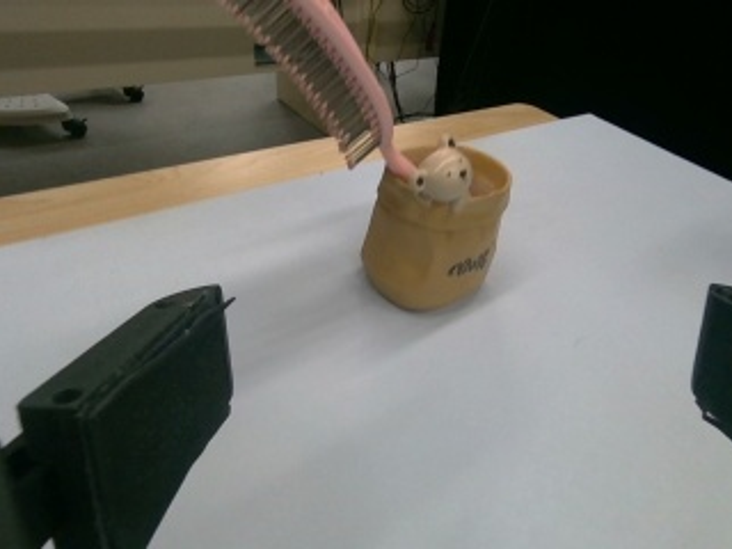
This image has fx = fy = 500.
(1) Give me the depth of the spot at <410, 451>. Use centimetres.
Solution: 23.0 centimetres
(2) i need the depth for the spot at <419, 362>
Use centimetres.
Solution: 27.2 centimetres
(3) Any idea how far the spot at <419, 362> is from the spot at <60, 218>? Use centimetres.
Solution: 28.4 centimetres
